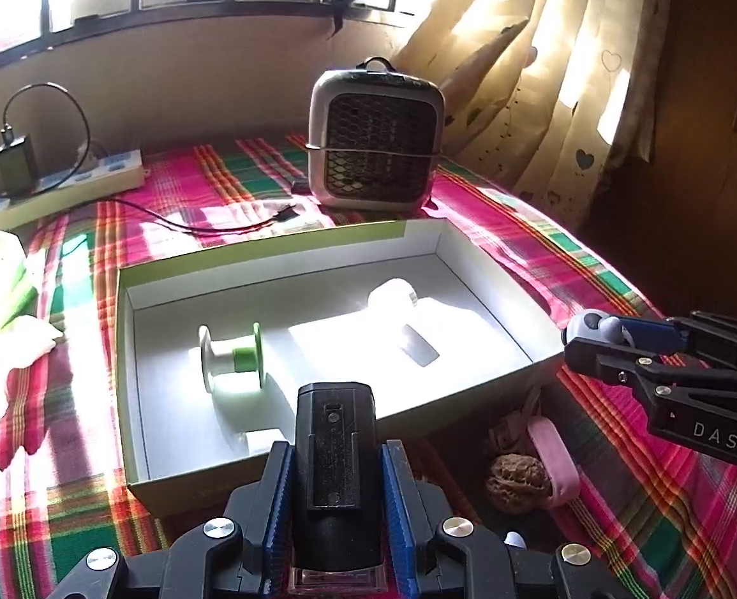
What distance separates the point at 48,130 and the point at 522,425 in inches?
25.82

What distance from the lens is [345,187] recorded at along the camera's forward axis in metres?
0.344

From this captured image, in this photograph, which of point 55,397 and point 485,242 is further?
point 485,242

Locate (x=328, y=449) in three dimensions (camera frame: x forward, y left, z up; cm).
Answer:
(10.4, 1.1, -4.2)

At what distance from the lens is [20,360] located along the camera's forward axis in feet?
0.540

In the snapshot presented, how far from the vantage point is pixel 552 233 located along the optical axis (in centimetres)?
42.0

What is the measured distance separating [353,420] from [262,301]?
0.154 metres

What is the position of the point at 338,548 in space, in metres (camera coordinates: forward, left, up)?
(0.085, 0.007, -0.062)

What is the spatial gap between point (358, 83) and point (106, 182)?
283mm

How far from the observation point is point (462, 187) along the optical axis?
47.9cm

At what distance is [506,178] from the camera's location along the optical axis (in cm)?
76.6

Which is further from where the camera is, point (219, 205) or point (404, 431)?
point (219, 205)

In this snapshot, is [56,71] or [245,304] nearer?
[245,304]

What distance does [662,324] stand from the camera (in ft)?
0.579

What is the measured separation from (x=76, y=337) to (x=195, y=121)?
0.440 meters

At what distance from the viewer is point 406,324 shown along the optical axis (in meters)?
0.252

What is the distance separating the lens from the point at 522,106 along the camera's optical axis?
2.300 feet

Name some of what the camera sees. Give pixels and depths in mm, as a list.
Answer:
- small white roll [395,296]: 234 mm
- walnut [518,483]: 152 mm
